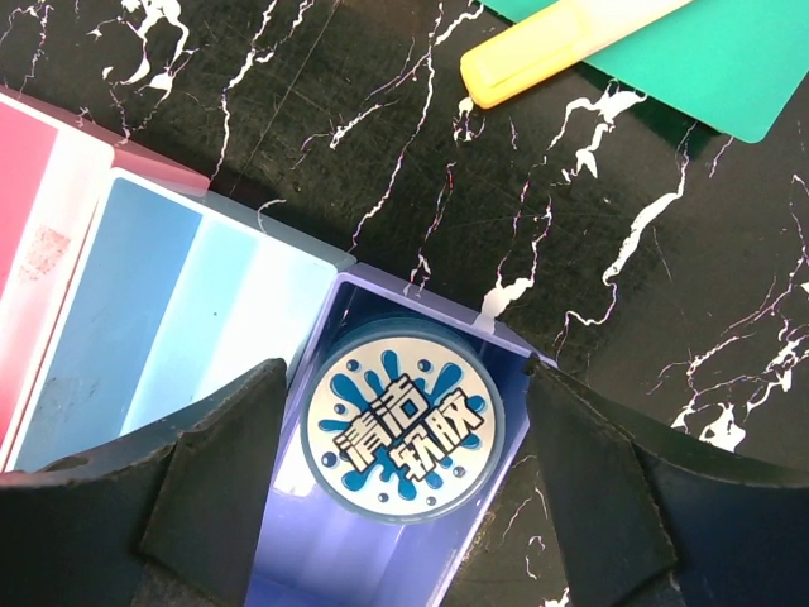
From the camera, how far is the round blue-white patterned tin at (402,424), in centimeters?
About 15.2 centimeters
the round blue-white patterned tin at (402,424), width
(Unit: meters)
About 0.062 meters
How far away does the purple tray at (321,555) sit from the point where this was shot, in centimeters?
About 23.8 centimeters
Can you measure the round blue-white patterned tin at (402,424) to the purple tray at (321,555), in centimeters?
About 12.6 centimeters
